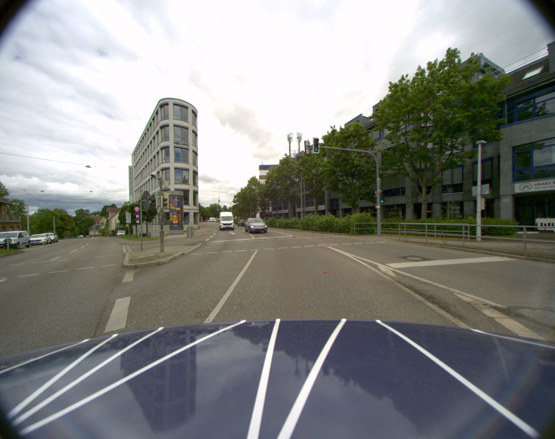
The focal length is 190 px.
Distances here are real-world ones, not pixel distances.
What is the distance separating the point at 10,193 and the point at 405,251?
390 feet

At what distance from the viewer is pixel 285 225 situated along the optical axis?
2938 cm

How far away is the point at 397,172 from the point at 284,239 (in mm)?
13883

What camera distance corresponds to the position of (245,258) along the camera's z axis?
8.42m

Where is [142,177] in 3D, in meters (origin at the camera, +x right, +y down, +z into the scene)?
(-31.87, -10.26, 45.69)

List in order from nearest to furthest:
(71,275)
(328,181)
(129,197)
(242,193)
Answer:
1. (71,275)
2. (328,181)
3. (129,197)
4. (242,193)

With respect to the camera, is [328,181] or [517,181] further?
[328,181]

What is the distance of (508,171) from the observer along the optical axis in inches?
599

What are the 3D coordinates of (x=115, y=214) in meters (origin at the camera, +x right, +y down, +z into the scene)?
(-57.58, -2.55, 68.69)

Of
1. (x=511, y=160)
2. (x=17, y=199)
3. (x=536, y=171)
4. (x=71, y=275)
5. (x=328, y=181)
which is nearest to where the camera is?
(x=71, y=275)

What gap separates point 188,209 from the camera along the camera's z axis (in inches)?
1252

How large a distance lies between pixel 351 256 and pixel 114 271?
9166 millimetres

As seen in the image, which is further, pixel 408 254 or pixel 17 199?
pixel 17 199

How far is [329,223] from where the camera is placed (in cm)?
1856

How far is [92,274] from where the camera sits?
23.1ft

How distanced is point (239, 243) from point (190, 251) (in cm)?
340

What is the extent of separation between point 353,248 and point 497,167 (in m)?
19.1

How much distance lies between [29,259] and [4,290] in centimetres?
991

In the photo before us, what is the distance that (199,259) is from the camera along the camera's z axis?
8742 mm

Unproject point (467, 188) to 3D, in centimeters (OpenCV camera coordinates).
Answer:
(1976, -347, 2044)

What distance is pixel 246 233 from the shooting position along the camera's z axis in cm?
2231

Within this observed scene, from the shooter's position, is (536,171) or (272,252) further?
(536,171)

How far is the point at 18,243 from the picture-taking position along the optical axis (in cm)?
1877
